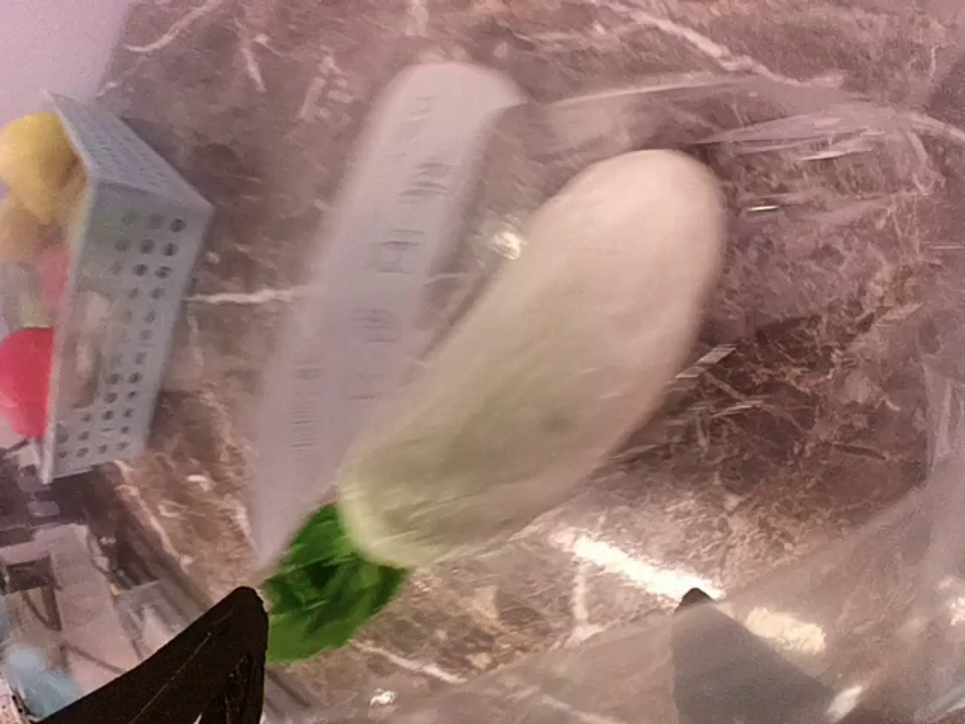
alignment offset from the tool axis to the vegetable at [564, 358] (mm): 21 to the right, 39 up
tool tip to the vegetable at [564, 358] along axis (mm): 41
